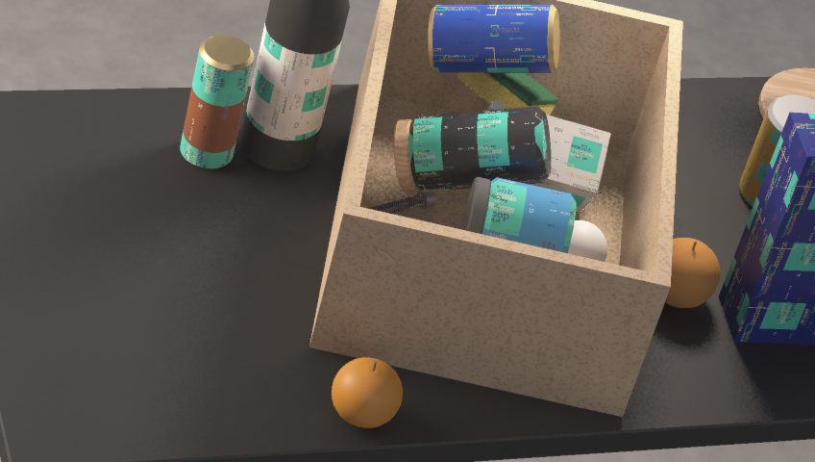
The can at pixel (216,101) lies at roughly 2.66 m from the camera.
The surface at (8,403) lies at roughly 2.44 m from the camera.
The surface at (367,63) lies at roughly 2.74 m from the camera.
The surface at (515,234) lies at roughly 2.56 m from the camera.
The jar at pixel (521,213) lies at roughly 2.56 m from the camera.
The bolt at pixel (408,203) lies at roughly 2.72 m from the camera.
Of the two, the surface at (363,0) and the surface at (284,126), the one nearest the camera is the surface at (284,126).
